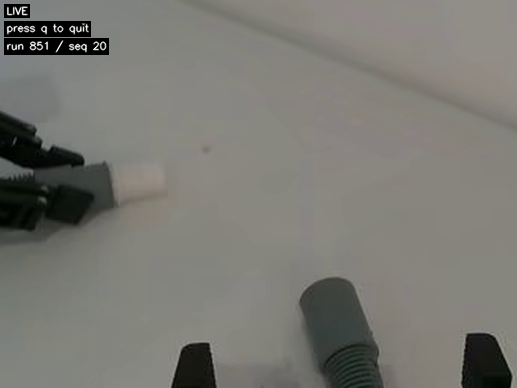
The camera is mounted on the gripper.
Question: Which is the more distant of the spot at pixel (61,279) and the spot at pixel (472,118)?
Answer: The spot at pixel (472,118)

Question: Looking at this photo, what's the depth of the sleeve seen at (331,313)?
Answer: 26.8 centimetres

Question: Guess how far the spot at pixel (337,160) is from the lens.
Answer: 36.0 centimetres

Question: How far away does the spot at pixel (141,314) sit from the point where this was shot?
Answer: 27.8 centimetres

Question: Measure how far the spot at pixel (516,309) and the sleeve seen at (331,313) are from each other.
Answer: 10.3 centimetres

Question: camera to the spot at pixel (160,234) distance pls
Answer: 31.5 centimetres

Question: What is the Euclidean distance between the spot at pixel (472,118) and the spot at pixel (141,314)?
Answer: 25.7 centimetres

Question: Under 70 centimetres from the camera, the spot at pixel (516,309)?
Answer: Yes

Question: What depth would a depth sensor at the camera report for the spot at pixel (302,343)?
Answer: 27.0 centimetres

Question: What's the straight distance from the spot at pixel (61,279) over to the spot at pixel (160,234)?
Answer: 5.3 centimetres

